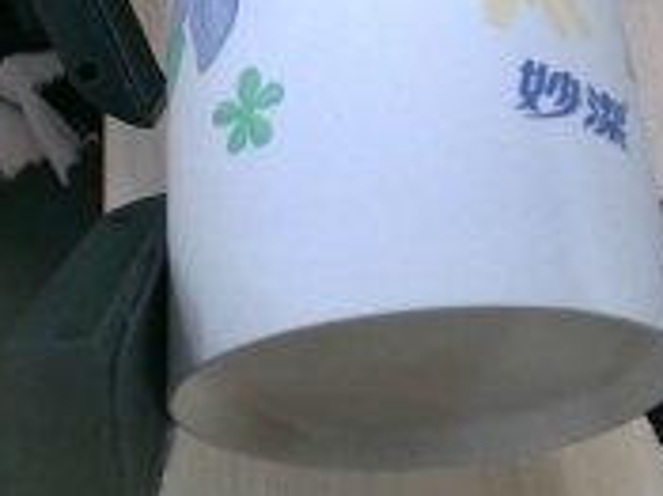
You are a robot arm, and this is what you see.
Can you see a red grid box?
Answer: no
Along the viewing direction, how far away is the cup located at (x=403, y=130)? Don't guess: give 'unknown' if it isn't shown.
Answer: ~2.5 inches
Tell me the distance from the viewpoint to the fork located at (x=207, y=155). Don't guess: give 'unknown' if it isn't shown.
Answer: unknown
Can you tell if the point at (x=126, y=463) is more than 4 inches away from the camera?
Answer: no
